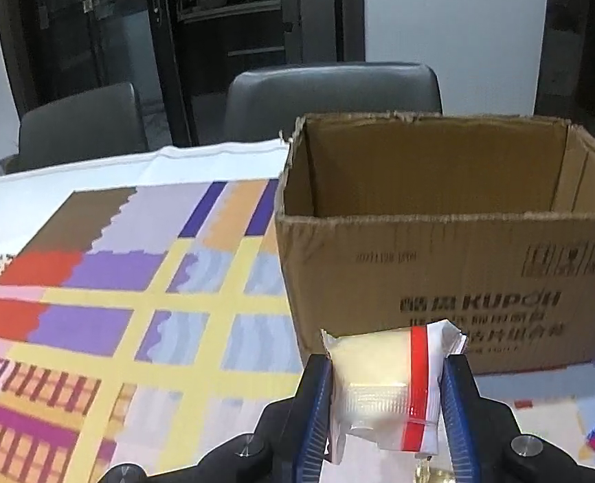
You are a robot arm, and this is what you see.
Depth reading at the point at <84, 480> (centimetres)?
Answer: 25.8 cm
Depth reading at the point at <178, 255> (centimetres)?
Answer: 46.8 cm
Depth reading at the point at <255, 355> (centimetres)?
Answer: 33.9 cm
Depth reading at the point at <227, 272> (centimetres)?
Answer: 43.1 cm
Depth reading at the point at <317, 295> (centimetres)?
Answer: 24.2 cm
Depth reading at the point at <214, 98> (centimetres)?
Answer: 328.4 cm
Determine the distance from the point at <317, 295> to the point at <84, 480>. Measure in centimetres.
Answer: 23.6 cm
